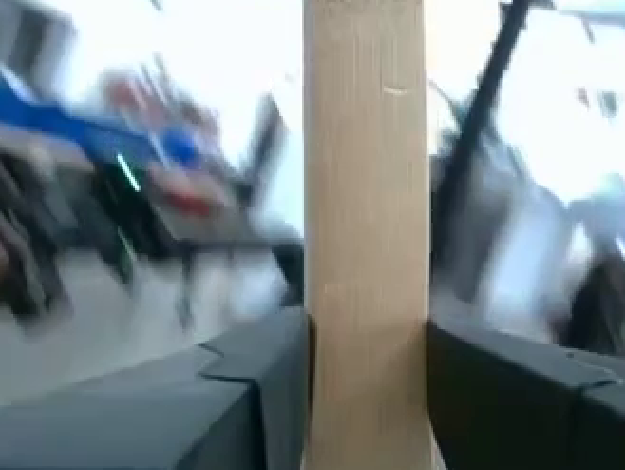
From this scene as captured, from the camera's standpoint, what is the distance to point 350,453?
0.329ft

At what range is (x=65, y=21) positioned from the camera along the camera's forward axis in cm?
345.0

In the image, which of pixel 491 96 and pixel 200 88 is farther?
pixel 200 88

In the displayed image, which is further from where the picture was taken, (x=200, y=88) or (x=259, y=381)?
(x=200, y=88)

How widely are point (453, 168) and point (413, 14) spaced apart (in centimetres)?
56.1

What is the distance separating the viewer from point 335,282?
10.0cm

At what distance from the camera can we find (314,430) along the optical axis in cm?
10.0

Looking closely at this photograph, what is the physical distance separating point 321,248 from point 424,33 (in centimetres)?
4.1

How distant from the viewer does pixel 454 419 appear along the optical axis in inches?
3.49

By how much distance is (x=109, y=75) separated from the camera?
364.5cm

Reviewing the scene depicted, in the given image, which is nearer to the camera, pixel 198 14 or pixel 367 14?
pixel 367 14

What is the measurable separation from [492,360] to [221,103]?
13.253ft

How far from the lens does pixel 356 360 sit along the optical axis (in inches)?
3.96

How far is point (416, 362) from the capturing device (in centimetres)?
10.1

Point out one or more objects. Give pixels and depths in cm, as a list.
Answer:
- pale wooden spatula (365,174): 10.2 cm

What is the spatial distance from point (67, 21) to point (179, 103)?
0.77 metres

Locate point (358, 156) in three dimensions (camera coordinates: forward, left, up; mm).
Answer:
(102, -8, 13)

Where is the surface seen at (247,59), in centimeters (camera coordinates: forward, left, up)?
(404.8, 42.3, 114.9)
